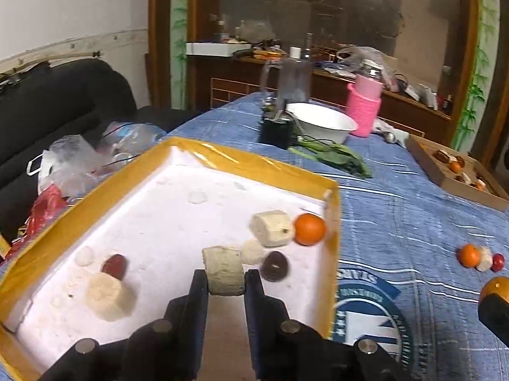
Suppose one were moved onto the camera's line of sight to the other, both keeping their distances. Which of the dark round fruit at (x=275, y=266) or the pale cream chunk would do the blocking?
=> the pale cream chunk
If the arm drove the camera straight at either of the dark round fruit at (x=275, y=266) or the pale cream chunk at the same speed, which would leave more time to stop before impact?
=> the dark round fruit
